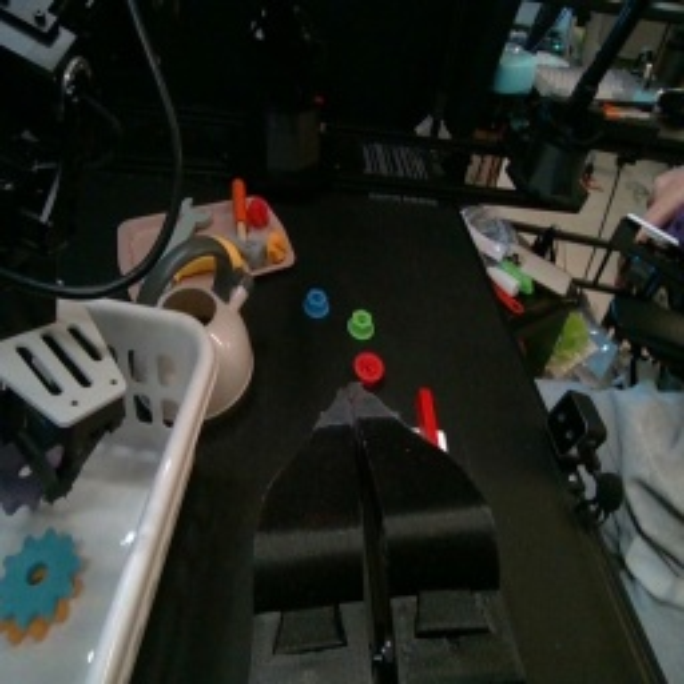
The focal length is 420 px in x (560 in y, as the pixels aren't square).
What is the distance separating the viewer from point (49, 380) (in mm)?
247

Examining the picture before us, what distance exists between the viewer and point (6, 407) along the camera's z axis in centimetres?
24.7

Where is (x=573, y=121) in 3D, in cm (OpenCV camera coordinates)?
(39.4, -28.8, 71.2)

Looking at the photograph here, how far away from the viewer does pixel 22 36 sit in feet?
0.70

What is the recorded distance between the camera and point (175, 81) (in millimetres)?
808

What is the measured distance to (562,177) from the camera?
0.73m

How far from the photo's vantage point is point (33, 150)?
9.04 inches

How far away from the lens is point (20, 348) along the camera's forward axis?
0.804 feet

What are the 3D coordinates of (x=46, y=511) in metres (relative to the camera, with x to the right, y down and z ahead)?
(-0.254, 0.107, 0.354)

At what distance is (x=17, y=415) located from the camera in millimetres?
249

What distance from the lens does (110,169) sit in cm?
68.9
